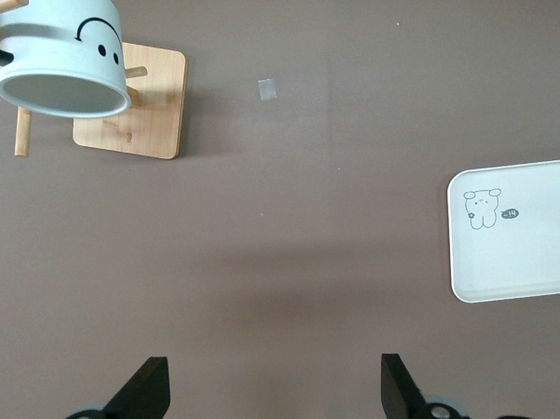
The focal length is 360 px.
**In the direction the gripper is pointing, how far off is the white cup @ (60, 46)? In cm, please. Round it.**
Roughly 12 cm ahead of the tips.

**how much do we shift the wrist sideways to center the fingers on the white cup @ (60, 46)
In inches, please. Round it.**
Should be 7 in to the left.

